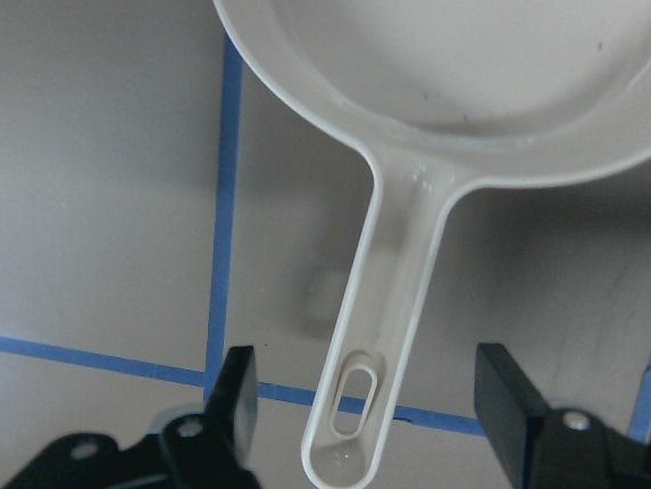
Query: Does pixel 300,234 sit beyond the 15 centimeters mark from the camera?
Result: yes
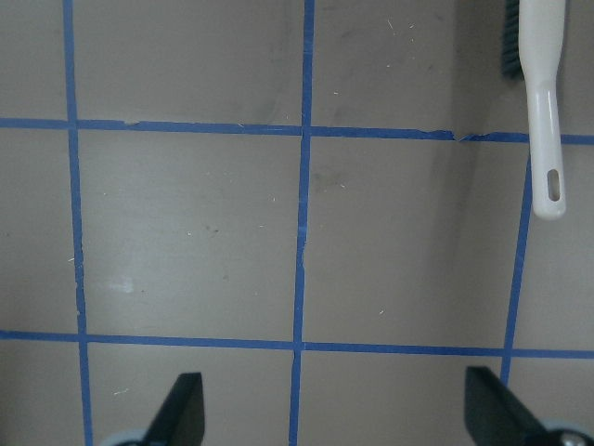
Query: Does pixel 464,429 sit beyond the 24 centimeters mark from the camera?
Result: yes
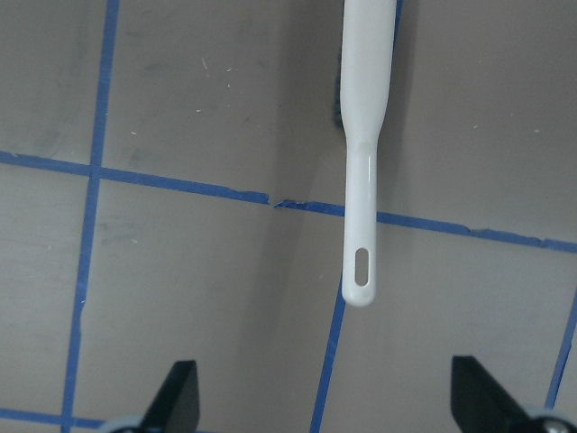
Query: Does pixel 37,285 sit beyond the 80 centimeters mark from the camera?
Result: no
